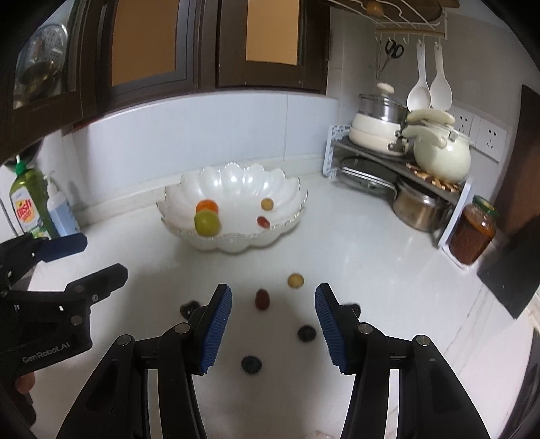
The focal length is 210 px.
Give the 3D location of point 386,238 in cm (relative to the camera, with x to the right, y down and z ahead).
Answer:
(24.0, 1.3, 39.5)

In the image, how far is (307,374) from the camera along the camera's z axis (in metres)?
0.195

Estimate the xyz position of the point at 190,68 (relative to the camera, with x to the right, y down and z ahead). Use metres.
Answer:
(-0.235, -0.467, 0.424)

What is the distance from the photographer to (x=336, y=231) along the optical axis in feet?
1.339

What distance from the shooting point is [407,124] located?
38.4cm

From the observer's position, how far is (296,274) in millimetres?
293

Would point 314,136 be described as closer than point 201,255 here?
No

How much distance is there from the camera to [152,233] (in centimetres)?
38.1

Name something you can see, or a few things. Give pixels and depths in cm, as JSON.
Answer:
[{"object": "red fruit", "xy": [262, 299], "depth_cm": 26.4}, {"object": "yellow fruit", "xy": [295, 280], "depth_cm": 28.7}]

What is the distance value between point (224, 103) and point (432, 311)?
601 millimetres

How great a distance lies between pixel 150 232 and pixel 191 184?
143 millimetres

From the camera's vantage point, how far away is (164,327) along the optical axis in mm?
229

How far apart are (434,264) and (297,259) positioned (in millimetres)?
296

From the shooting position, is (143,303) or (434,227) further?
(434,227)

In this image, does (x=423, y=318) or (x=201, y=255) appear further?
(x=201, y=255)

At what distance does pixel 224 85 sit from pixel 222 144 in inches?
6.72

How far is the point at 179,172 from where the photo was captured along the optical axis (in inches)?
18.59

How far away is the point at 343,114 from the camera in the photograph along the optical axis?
0.570m
